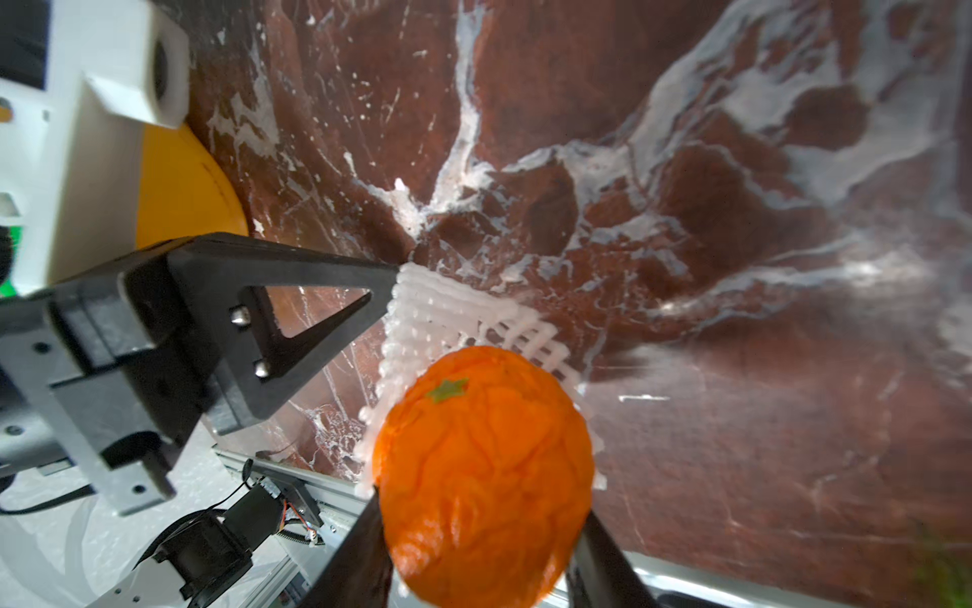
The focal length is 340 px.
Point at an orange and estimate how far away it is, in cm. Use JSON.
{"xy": [484, 461], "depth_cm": 6.8}
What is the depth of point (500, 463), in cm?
6.8
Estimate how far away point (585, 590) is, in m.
0.062
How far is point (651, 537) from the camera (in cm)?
15.4
